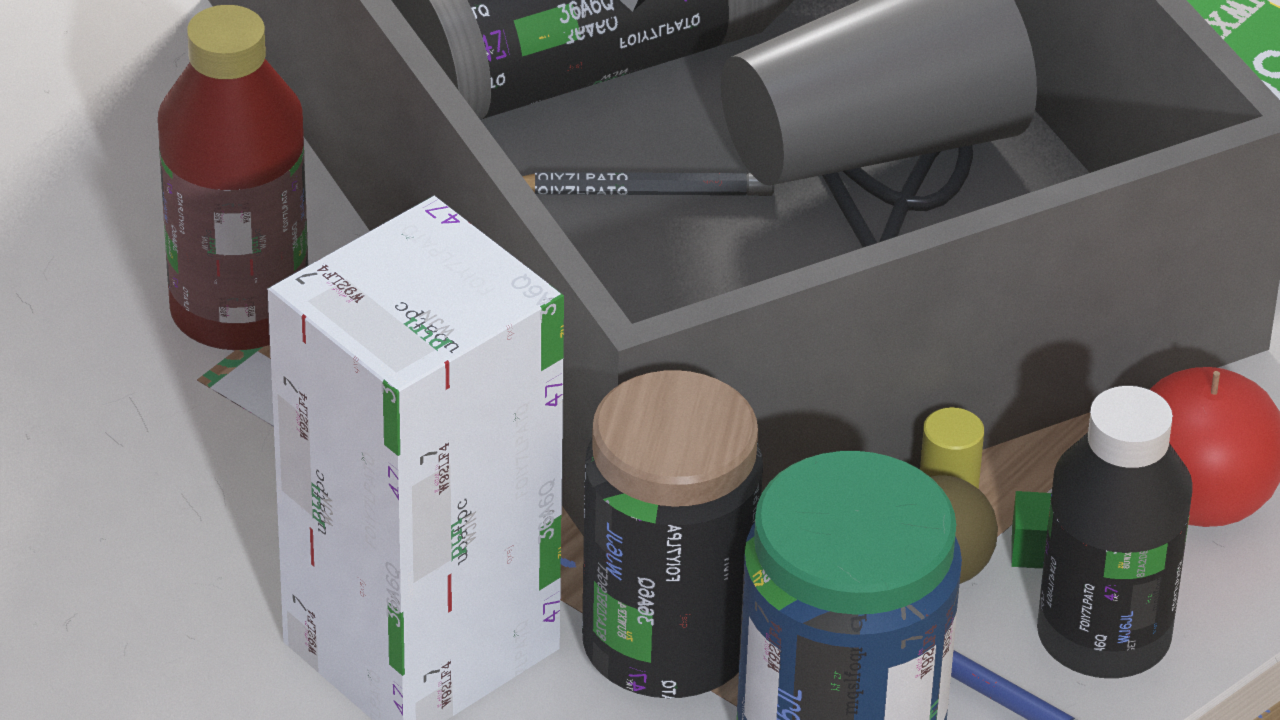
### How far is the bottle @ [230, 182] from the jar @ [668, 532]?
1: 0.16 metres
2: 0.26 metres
2: 0.26 metres

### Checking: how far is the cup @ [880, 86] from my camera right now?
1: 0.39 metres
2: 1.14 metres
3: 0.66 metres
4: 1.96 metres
4: 1.96 metres

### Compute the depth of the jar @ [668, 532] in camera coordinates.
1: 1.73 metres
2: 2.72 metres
1: 1.73 metres

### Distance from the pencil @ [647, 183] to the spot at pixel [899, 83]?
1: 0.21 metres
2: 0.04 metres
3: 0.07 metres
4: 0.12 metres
4: 0.12 metres

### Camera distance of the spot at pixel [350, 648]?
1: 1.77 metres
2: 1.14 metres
1: 1.77 metres

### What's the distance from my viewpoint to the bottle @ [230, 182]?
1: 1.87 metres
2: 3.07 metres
1: 1.87 metres

